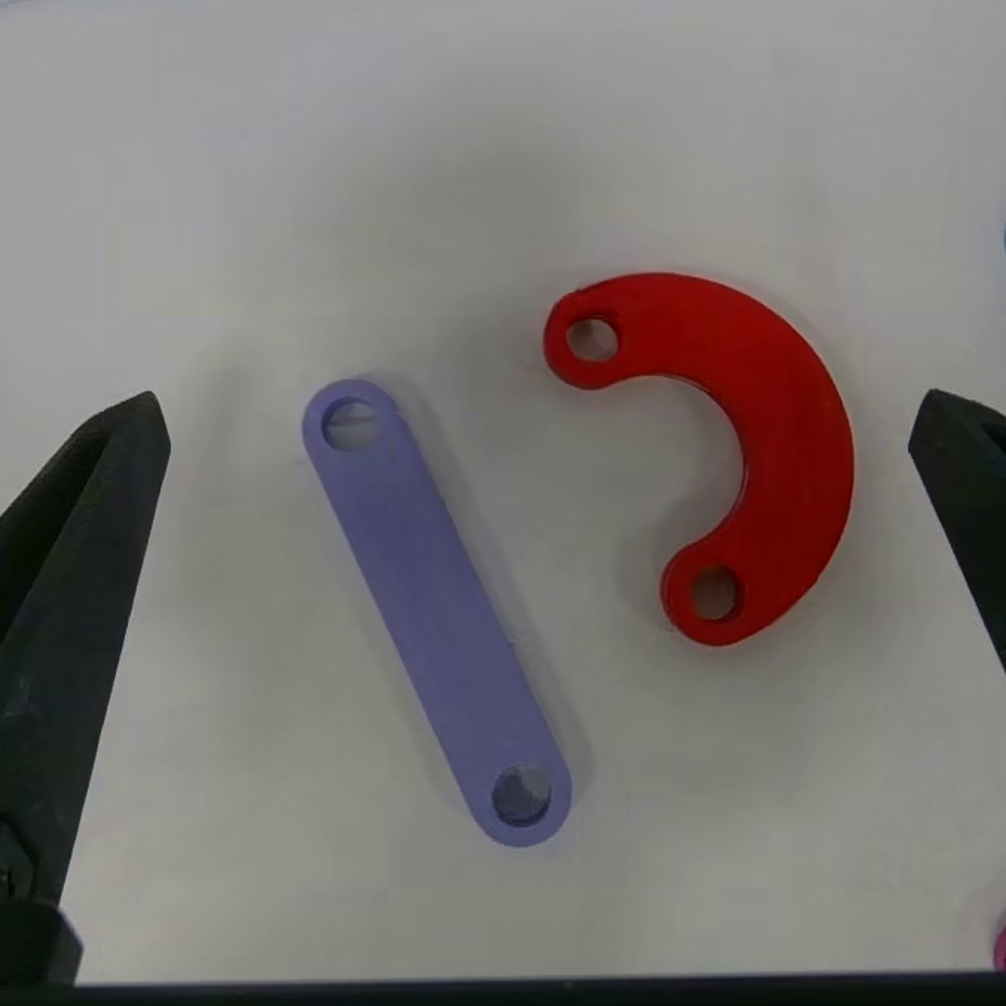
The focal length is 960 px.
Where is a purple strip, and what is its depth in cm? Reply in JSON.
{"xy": [375, 476], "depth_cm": 17.3}
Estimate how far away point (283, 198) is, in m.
0.189
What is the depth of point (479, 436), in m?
0.180
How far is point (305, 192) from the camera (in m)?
0.189
